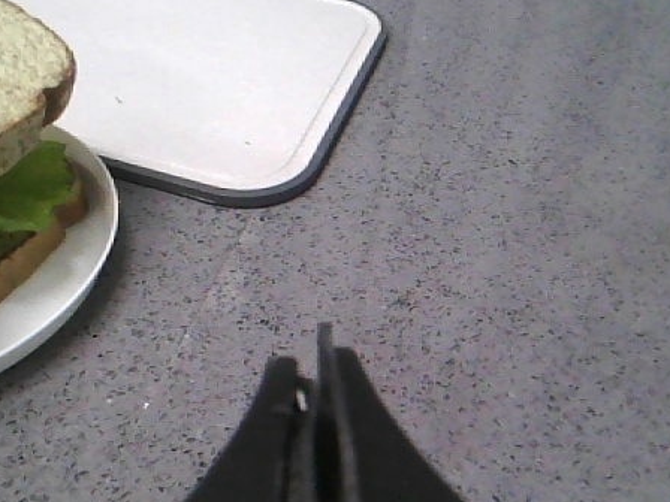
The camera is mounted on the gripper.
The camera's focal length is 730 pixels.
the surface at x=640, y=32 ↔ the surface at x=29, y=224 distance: 47.6 cm
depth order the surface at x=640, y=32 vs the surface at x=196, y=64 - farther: The surface at x=640, y=32
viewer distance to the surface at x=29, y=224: 28.9 cm
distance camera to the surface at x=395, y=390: 29.9 cm
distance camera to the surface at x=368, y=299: 33.3 cm
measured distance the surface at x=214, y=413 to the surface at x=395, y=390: 7.2 cm
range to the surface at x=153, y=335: 30.4 cm
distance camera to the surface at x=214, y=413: 28.2 cm
